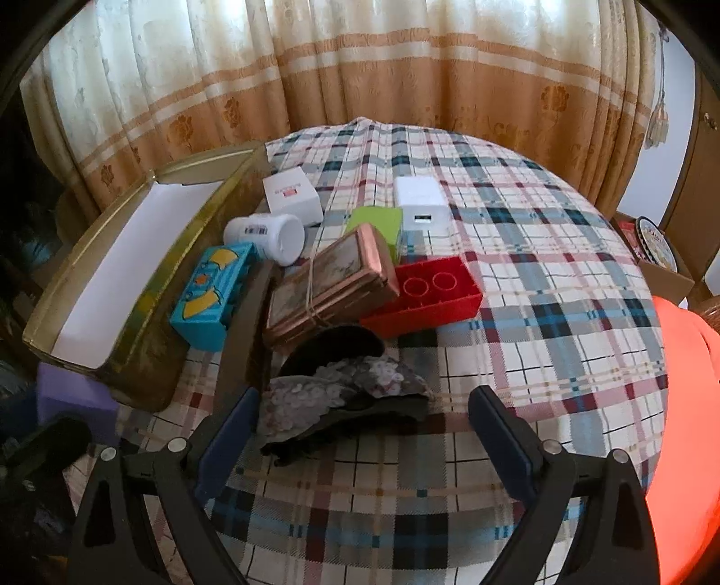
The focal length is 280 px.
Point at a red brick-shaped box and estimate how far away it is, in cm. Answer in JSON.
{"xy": [428, 292], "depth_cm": 13.4}
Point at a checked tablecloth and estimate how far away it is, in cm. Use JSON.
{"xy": [540, 278], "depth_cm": 15.4}
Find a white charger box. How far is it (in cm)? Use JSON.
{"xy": [421, 204], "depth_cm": 18.4}
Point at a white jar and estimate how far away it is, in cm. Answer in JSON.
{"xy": [266, 235], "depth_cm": 16.3}
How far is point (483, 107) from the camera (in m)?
0.473
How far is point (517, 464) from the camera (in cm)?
6.3
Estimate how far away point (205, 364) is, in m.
0.145
